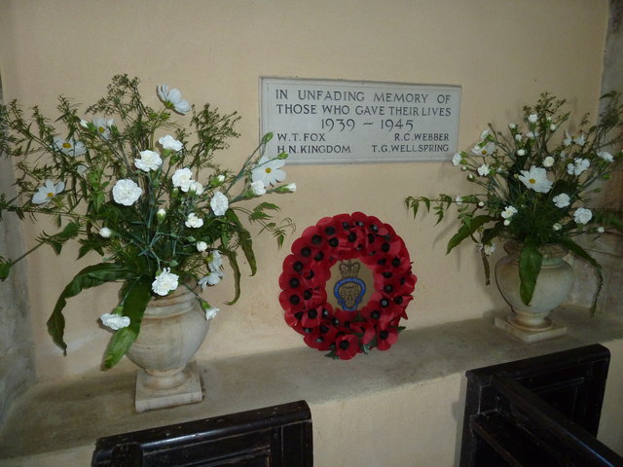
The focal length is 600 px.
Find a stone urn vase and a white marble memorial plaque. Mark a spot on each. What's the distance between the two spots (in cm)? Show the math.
Stone urn vase: at (168, 351), depth ≈ 148.3 cm
White marble memorial plaque: at (359, 121), depth ≈ 177.6 cm
Gap in the image plane ≈ 80.2 cm
Depth gap = 177.6 - 148.3 = 29.3 cm
Distance = √(gap in the image plane² + depth gap²) = √(80.2² + 29.3²) = 85.4 cm
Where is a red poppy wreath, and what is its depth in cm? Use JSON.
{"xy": [348, 290], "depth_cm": 181.9}
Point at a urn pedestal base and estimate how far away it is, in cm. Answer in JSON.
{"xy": [528, 333], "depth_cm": 188.8}
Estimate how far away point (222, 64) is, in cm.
163.4
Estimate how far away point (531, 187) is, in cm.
173.7
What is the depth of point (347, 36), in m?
1.730
